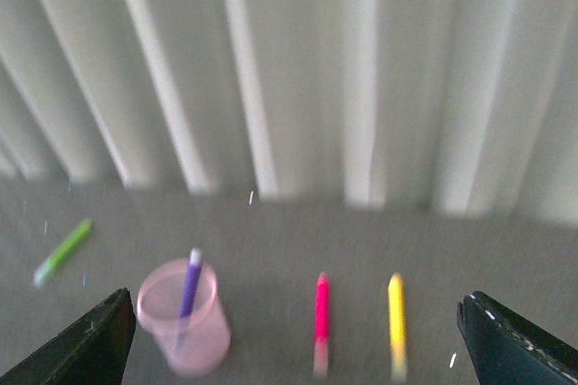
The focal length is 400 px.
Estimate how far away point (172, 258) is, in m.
0.63
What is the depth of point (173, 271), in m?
0.47
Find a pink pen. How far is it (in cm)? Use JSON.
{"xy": [321, 325], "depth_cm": 47.6}
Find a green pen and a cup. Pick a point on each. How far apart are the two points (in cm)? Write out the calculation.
Green pen: at (80, 233), depth ≈ 69.7 cm
Cup: at (193, 342), depth ≈ 42.1 cm
Gap across the image ≈ 26.5 cm
Depth gap = 69.7 − 42.1 = 27.6 cm
Straight-line distance = √(gap across the image² + depth gap²) = √(26.5² + 27.6²) = 38.3 cm
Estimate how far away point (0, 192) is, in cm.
87.0
